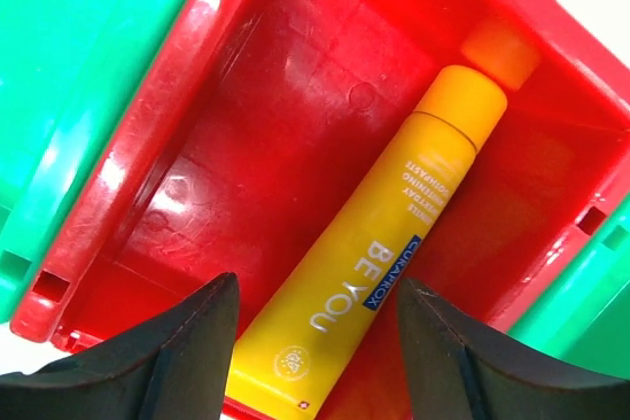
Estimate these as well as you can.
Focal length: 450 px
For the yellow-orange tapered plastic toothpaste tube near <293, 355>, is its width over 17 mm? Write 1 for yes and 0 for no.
1
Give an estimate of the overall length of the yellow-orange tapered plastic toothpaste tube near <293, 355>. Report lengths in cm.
15
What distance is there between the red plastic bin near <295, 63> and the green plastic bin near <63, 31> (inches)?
3
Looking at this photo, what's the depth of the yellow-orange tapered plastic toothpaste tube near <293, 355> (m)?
0.17
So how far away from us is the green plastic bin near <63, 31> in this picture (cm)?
16
